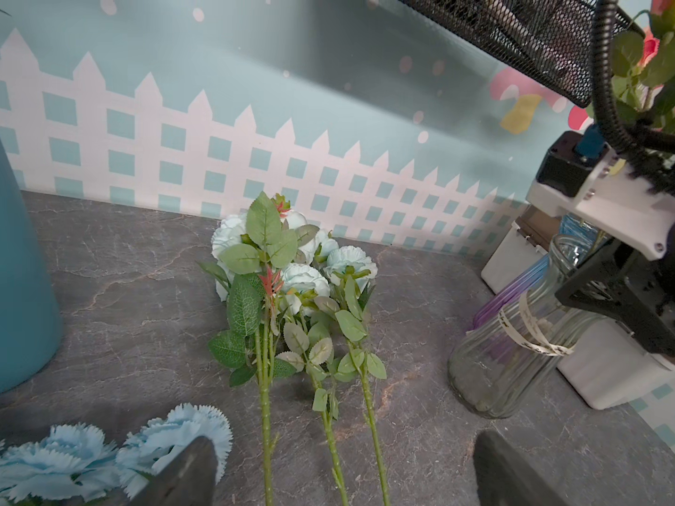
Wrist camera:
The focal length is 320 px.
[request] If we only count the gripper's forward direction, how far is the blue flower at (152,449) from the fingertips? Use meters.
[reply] about 0.073m
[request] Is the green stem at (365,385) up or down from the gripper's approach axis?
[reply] down
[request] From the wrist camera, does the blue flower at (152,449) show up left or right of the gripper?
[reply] left
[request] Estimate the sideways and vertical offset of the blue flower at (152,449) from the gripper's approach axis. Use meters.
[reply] 0.125m to the left, 0.100m down
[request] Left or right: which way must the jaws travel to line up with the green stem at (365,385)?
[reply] right
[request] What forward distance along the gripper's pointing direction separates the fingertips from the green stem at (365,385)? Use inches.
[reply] about 7.1in
